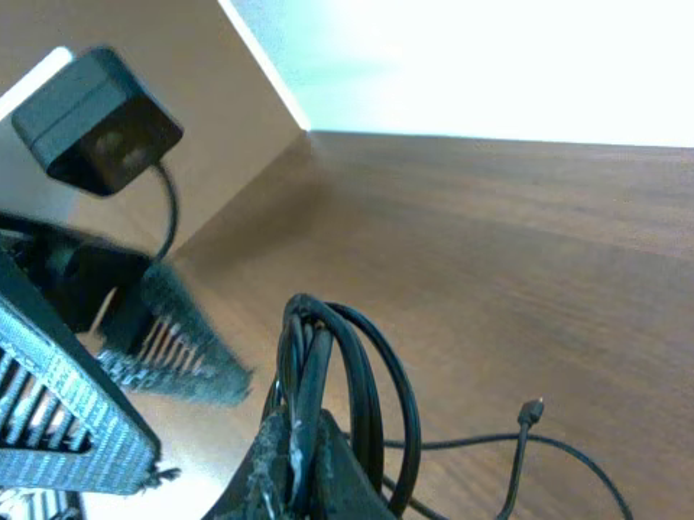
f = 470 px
<question>Say how far point [492, 97] is from point [584, 324]. In centimeters, please.</question>
<answer>Point [492, 97] and point [584, 324] are 35.1 cm apart.</answer>
<question>Please tell me whether point [328, 286] or point [584, 324] is farther from the camera.</question>
<answer>Given point [328, 286] and point [584, 324], the farther one from the lens is point [328, 286].</answer>
<question>How far off is point [544, 387] from whoever took this picture? In centimeters, please.</question>
<answer>Point [544, 387] lies at roughly 40.0 cm from the camera.</answer>
<question>Which is nearest the camera out of point [492, 97] and point [573, 38]?</question>
<answer>Looking at point [492, 97] and point [573, 38], the camera sits closer to point [573, 38].</answer>
<question>Check the photo: how much farther is point [459, 345] than point [690, 439]? In centimeters, please.</question>
<answer>Seen from the camera, point [459, 345] lies further off than point [690, 439] by about 13.9 cm.</answer>
